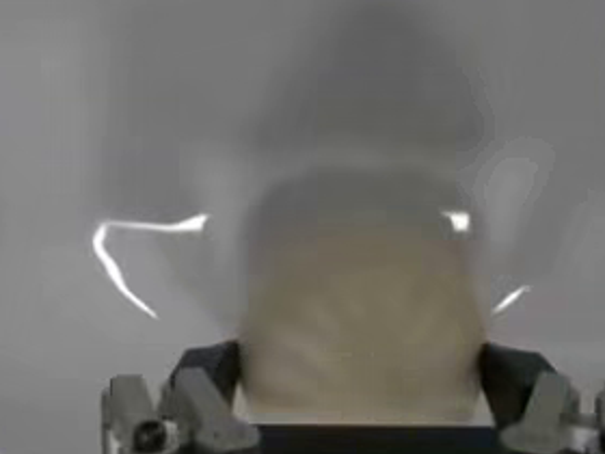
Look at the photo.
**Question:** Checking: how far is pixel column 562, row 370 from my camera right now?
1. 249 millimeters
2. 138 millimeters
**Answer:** 1.

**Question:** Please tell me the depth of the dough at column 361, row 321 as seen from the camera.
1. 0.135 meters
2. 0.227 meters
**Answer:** 2.

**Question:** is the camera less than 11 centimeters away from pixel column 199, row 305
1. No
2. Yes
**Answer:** 1.

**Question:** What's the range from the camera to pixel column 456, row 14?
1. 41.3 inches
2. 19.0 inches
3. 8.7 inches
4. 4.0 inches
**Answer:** 3.

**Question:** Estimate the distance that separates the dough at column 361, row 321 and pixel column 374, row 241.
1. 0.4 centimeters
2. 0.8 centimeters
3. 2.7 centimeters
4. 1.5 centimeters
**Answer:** 3.

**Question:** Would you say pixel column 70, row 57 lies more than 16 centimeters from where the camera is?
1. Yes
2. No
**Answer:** 1.

